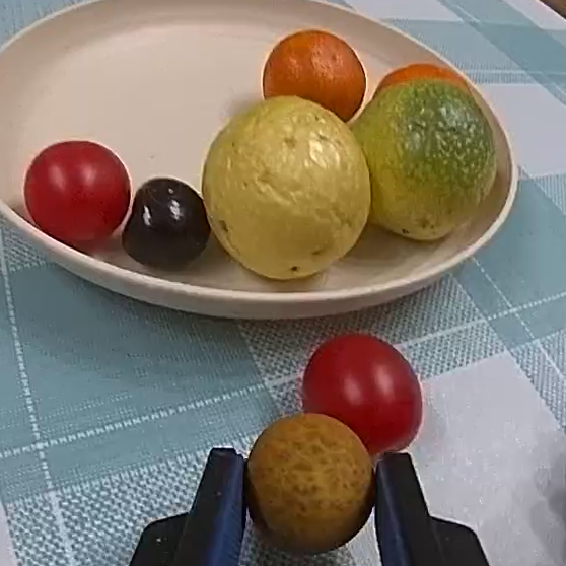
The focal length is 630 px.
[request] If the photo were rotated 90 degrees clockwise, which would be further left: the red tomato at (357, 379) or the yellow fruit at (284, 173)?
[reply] The red tomato
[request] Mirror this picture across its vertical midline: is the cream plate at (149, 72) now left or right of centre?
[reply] Right
